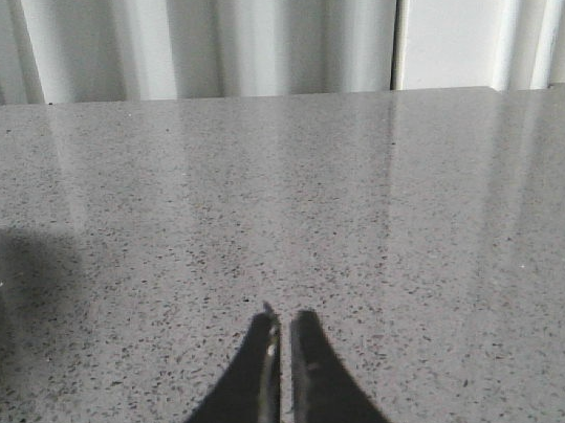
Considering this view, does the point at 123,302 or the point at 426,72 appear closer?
the point at 123,302

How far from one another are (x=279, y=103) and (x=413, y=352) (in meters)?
0.44

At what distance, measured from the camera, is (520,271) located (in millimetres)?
283

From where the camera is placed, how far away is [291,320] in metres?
0.11

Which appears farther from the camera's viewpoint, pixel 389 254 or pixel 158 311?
pixel 389 254

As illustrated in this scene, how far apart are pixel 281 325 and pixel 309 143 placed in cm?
38.9

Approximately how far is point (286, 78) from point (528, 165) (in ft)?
1.07

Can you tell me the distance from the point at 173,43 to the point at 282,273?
434mm

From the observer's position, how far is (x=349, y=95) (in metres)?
0.64

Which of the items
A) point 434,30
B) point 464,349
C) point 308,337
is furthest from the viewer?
point 434,30

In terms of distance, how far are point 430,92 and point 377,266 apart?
1.360 feet

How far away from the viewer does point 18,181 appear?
1.359 feet

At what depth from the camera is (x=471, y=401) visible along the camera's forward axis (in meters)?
0.20

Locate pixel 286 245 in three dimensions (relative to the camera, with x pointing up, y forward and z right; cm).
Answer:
(-2.1, 31.3, 0.3)

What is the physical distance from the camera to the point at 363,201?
36.7 cm

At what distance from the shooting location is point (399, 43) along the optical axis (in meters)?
0.64

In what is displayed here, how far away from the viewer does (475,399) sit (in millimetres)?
203

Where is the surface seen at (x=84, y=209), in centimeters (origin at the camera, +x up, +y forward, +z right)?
(0.1, 36.5, -14.1)

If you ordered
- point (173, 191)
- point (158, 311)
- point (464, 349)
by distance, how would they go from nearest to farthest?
point (464, 349)
point (158, 311)
point (173, 191)

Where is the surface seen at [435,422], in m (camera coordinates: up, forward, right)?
(-0.079, 0.194, 0.057)

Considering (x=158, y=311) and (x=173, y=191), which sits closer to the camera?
(x=158, y=311)

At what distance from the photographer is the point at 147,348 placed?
0.766ft

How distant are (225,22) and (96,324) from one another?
0.48 metres
